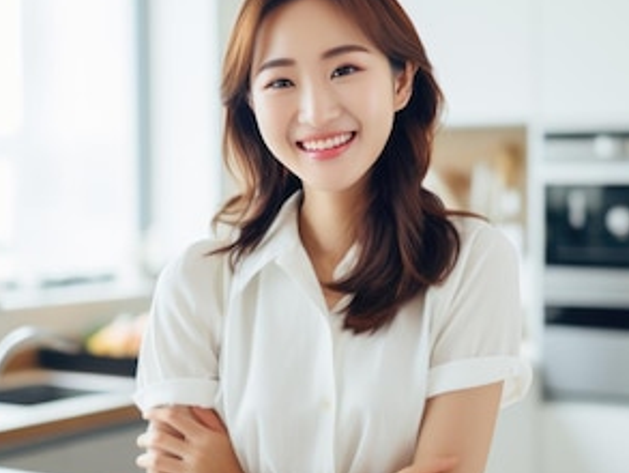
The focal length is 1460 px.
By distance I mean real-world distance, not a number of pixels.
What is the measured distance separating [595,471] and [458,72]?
1.30 m

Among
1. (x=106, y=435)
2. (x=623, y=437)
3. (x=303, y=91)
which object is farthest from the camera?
(x=623, y=437)

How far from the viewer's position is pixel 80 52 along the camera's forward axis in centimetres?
492

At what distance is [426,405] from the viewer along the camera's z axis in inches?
57.3

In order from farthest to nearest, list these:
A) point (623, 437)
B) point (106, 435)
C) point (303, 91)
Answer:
point (623, 437)
point (106, 435)
point (303, 91)

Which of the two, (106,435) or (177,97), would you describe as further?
(177,97)

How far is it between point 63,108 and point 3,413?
5.12ft

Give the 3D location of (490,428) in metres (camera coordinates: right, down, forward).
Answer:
(0.18, 0.19, 1.47)

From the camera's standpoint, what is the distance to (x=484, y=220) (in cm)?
153

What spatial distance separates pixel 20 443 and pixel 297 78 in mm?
2145

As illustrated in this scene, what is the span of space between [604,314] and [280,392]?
122 inches

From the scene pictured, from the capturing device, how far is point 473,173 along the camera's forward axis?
505 centimetres

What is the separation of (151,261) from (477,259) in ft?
11.1

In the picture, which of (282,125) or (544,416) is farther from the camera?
(544,416)

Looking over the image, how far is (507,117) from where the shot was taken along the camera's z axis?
4.55m

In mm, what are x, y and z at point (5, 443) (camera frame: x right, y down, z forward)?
(-712, 477, 3340)

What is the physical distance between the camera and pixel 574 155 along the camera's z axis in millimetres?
4431

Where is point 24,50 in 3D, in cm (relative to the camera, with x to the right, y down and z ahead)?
(-94, -60, 470)

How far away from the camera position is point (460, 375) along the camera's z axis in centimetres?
144

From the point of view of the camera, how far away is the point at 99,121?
4999 mm

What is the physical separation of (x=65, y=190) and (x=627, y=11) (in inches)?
75.2

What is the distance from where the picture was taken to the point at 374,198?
155 cm

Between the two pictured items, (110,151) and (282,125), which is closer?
(282,125)
